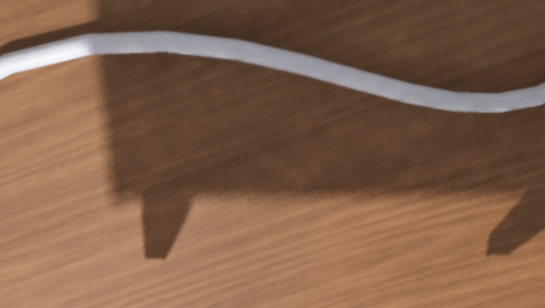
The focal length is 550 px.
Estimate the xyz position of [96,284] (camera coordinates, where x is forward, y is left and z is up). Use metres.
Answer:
(0.128, 0.041, -0.030)

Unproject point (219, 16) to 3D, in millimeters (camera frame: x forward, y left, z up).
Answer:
(107, 10, 27)

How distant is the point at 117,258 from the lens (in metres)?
0.126

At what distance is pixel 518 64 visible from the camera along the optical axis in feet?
0.370

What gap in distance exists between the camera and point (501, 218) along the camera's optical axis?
0.126 metres

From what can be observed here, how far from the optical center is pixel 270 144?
0.384 feet

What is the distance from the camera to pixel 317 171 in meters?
0.120

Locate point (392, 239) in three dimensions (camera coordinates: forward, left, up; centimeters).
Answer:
(12.7, -2.7, -2.0)

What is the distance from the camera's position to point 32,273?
12.6 centimetres

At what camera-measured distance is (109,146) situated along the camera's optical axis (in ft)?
0.381

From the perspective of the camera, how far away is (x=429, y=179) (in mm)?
121

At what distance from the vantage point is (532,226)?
127mm
